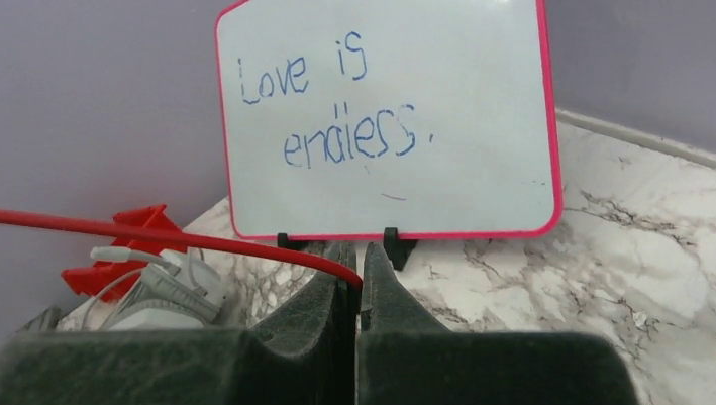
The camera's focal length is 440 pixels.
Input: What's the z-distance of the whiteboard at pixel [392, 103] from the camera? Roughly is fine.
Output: 41 cm
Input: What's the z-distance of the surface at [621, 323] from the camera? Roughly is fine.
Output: 29 cm
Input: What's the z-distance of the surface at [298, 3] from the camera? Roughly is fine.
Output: 48 cm
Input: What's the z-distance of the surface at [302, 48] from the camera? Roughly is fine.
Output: 48 cm
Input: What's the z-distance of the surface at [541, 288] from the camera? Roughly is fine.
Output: 34 cm
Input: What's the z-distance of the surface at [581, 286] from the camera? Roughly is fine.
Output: 32 cm
